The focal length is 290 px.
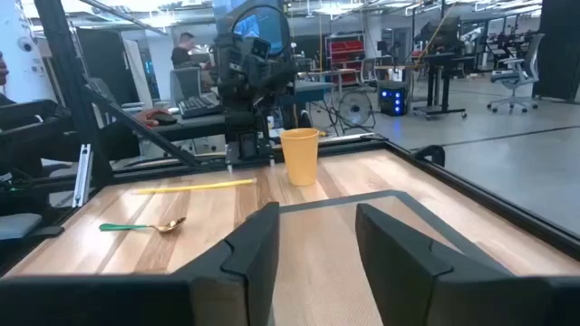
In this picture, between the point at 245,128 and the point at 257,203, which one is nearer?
the point at 257,203

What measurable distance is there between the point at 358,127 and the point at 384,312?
14.615ft

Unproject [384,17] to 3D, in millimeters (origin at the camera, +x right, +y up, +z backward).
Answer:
(1587, 2471, -4909)

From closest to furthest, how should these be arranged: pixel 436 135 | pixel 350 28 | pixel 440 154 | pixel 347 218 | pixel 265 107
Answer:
pixel 347 218 → pixel 440 154 → pixel 265 107 → pixel 436 135 → pixel 350 28

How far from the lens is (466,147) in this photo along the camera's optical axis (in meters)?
3.232

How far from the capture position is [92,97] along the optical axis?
0.630m

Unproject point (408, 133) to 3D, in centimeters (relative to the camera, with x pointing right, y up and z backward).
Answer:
(155.9, 40.9, -387.3)

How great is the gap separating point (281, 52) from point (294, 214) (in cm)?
70.1

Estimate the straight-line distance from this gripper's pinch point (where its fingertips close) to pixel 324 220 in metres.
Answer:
0.367

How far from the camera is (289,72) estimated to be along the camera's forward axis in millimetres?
587

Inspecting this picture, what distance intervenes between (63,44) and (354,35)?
5.043 metres

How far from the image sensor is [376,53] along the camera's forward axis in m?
5.063

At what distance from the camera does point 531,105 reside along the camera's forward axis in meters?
4.601

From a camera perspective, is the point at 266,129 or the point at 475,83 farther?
the point at 475,83

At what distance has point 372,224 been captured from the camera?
0.284 ft

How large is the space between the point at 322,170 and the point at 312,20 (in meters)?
4.782

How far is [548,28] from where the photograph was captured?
4507mm

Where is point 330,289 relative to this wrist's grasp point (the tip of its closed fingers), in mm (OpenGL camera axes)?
(34, -121, -217)

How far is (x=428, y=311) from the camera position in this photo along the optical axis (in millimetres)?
60

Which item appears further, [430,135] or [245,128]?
[430,135]

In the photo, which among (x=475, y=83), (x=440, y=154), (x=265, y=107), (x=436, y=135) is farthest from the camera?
(x=475, y=83)

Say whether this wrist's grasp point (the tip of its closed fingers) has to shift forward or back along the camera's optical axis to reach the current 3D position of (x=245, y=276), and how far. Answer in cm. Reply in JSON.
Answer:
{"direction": "back", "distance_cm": 5.1}

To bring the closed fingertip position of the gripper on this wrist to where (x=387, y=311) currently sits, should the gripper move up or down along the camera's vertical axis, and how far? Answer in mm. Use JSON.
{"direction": "down", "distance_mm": 22}

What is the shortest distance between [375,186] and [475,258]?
23.5 cm

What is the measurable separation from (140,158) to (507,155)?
3.329m

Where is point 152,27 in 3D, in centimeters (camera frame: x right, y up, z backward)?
(-193.3, 192.3, -409.4)

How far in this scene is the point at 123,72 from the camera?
3.559 meters
